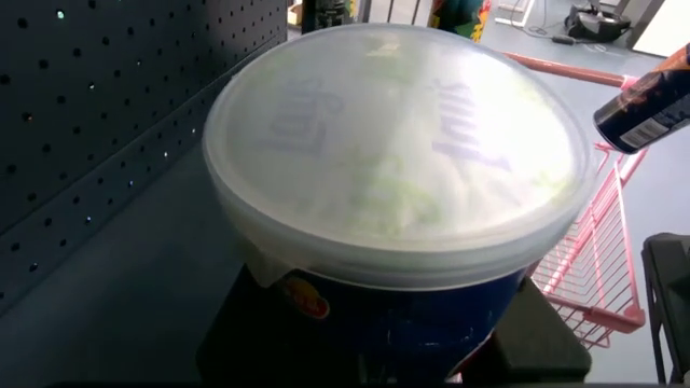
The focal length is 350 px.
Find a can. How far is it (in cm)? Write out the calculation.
Pixel: (645, 113)
Edges: (638, 80), (675, 130)
Apparent size = √((675 - 638)² + (130 - 80)²) = 62 px
Physical size ≈ 6.4 cm
Depth = focal length · physical size / apparent size = 350 · 6.4 / 62 = 36.1 cm
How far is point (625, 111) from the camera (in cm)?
38.9
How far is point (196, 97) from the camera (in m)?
0.39
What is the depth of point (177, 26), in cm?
34.0
